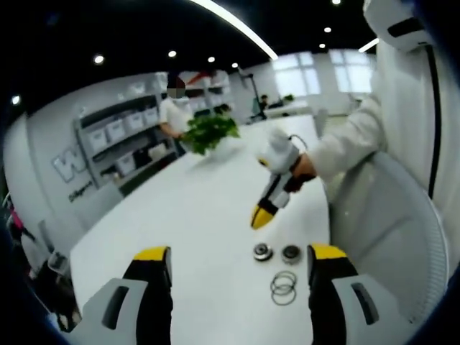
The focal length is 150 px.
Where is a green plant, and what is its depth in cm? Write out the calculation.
Location: (208, 129)
Endpoints: (185, 143), (232, 119)
Size in the image = √((232 - 185)² + (143 - 119)²) = 53 px
Physical size ≈ 32.0 cm
Distance = focal length · physical size / size in the image = 150 · 32.0 / 53 = 90.6 cm
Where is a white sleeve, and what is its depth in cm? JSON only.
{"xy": [353, 140], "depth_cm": 24.2}
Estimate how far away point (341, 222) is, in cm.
28.1
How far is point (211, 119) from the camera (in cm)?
86.5
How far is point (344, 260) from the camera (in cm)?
7.0
